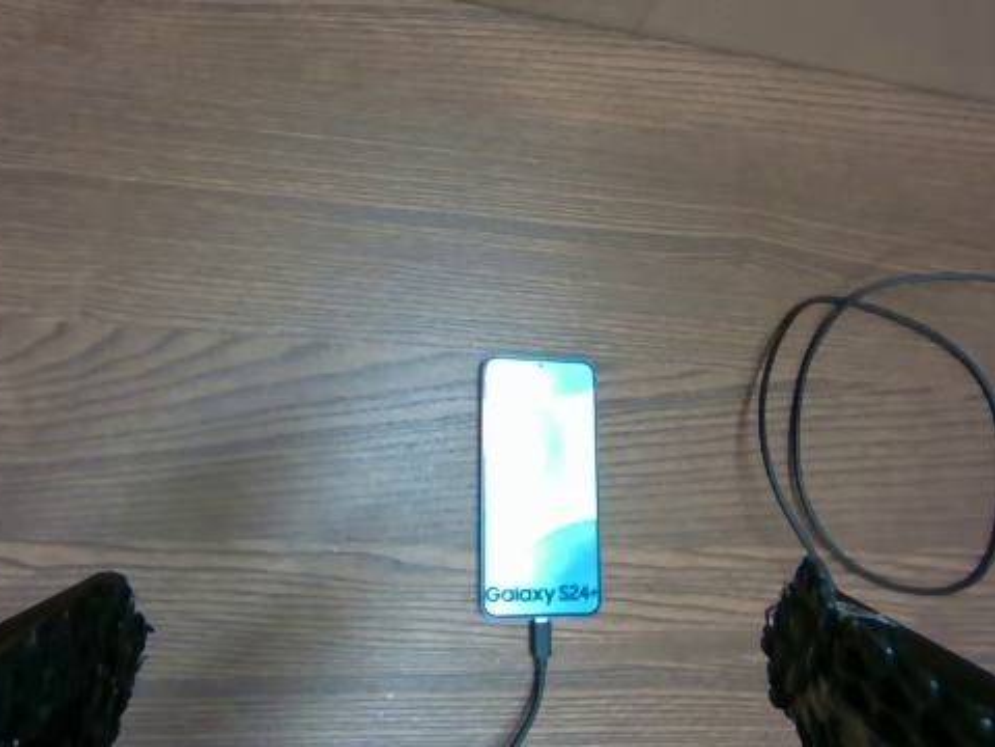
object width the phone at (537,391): 7 cm.
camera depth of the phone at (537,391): 43 cm.
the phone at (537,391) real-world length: 16 cm.
